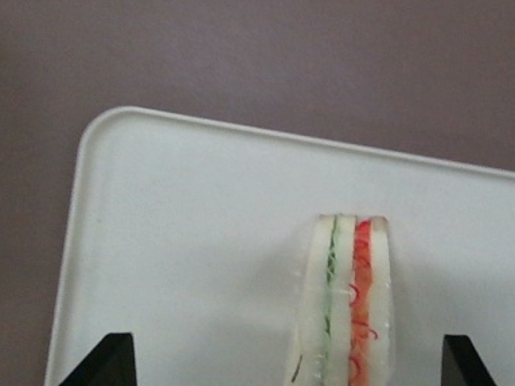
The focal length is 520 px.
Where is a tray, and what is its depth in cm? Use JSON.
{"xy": [167, 237], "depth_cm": 35.4}
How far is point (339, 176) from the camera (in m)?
0.355
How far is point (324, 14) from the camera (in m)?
0.352
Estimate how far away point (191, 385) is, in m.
0.358
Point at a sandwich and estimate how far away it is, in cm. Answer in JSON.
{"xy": [342, 336], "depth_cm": 28.1}
